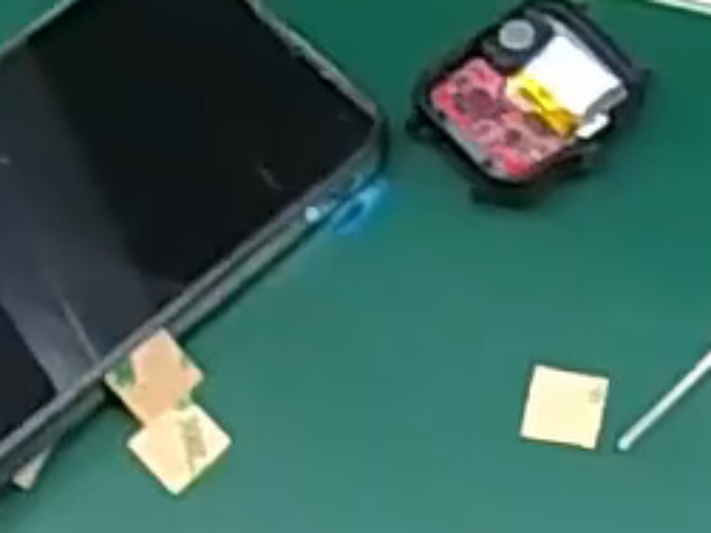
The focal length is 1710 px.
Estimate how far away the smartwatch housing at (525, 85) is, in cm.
37.0
